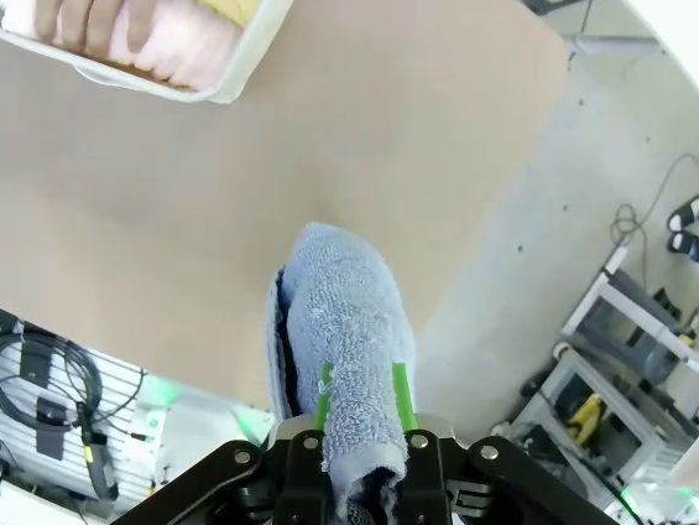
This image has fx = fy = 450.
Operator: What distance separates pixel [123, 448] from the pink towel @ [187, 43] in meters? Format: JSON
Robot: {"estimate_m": 0.73}
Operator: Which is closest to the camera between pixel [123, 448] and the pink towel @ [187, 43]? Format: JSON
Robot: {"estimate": "pink towel @ [187, 43]"}
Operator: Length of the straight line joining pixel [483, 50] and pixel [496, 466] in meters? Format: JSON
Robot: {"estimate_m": 0.47}
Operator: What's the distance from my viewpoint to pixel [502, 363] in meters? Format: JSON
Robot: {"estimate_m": 1.88}
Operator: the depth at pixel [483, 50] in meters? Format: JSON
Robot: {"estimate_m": 0.45}
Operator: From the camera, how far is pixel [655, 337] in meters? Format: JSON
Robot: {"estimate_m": 1.50}
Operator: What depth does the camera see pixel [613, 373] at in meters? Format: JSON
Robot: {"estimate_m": 1.92}
